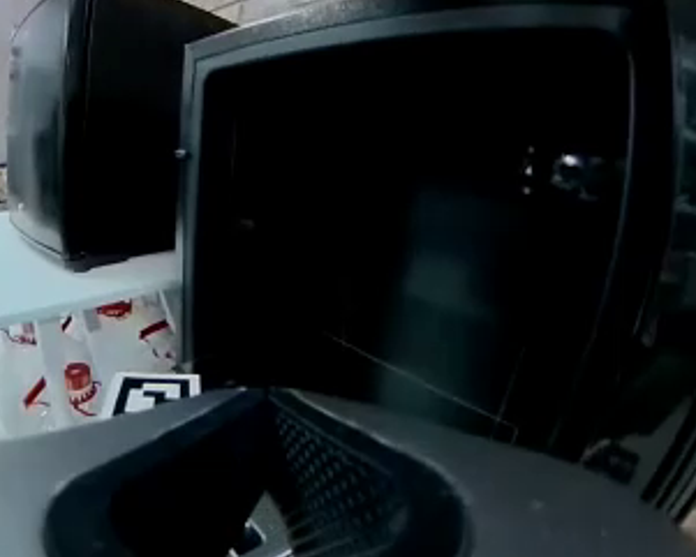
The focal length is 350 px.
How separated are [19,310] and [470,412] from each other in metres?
0.613

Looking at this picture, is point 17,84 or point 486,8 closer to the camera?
point 486,8

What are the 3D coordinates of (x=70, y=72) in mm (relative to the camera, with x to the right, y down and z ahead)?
(-367, -272, 322)

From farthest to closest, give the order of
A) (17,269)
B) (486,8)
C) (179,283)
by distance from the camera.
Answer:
(17,269) > (179,283) > (486,8)

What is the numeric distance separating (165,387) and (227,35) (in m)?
0.281

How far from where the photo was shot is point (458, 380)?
1.694ft

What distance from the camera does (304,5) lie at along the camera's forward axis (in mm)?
543

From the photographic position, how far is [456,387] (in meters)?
0.520

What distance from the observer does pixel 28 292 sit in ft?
1.106

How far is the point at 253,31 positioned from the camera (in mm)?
213

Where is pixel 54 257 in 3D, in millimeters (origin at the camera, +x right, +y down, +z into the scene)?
(-448, -17, 421)

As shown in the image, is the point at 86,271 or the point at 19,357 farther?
the point at 19,357

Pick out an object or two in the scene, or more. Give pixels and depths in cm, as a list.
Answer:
- open black fridge (408, 218): 50.1 cm

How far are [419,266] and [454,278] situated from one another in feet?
0.169

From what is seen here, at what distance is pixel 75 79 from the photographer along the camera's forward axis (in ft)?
1.084

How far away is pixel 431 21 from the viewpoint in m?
0.159

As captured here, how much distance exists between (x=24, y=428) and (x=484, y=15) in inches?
34.30

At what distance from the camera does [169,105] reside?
1.579 feet
